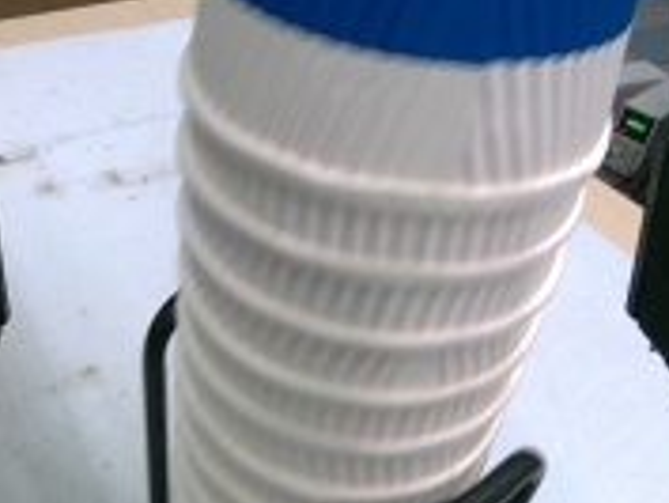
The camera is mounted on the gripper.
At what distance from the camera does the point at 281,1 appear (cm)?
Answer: Somewhere near 11.6 centimetres.
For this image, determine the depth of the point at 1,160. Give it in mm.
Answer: Depth: 461 millimetres.
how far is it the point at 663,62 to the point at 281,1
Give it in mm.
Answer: That's roughly 2470 millimetres.
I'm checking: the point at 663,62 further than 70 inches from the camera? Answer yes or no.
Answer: Yes.
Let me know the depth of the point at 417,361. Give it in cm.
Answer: Somewhere near 14.9 centimetres.
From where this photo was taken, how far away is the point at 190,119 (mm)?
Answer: Estimated at 142 millimetres.
